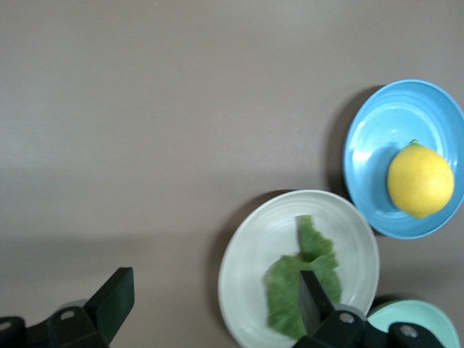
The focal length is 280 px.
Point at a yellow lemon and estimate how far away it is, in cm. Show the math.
Pixel: (420, 180)
Edges: (402, 211), (437, 153)
Size in the image = √((437 − 402)² + (211 − 153)²) = 68 px
Real size ≈ 7.6 cm
Distance = focal length × real size ÷ size in the image = 280 × 7.6 ÷ 68 = 31.3 cm
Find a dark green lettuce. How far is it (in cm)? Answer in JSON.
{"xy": [284, 293], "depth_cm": 32.0}
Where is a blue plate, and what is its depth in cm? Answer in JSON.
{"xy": [370, 145], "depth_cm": 35.2}
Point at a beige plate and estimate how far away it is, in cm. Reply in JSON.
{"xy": [254, 261], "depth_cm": 31.8}
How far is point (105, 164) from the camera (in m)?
0.278
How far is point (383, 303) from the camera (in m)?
0.373
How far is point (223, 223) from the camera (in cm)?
31.3
